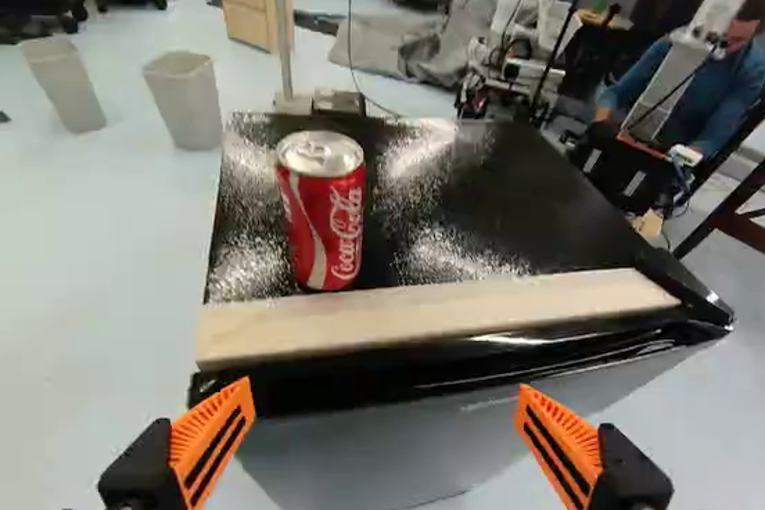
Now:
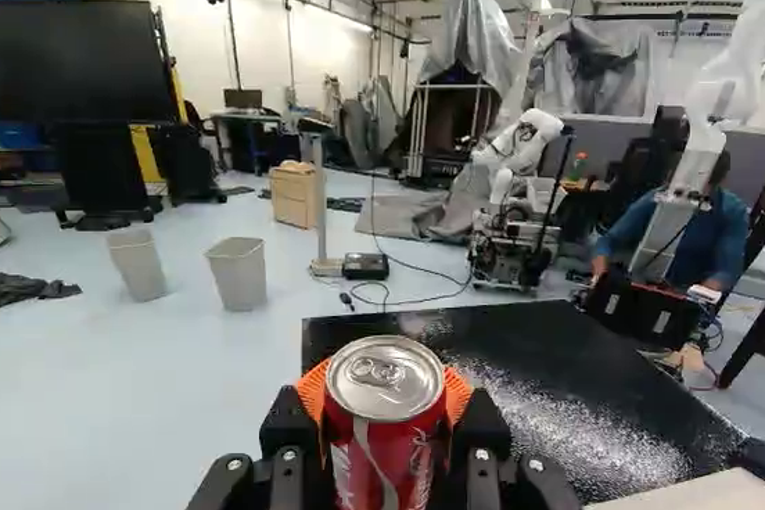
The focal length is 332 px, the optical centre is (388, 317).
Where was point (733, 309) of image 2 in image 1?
[711, 189]
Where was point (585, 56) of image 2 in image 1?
out of view
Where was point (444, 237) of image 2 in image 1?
[434, 79]
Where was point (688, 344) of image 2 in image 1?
[652, 210]
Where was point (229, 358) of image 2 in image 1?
[187, 201]
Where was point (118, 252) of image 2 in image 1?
[40, 68]
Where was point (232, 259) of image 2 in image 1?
[174, 80]
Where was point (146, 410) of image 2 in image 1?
[105, 249]
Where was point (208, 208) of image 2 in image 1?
[144, 16]
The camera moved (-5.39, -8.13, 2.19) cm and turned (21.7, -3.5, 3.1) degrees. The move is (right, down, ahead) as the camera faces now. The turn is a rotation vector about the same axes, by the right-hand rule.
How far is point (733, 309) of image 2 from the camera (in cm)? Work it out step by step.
Match in image 1: (711, 189)
Lens distortion: too large to triangulate
Depth by eye ≈ 234.2 cm
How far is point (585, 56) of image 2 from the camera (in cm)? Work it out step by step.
Match in image 1: out of view, so can't triangulate
Depth by eye ≈ 326.8 cm
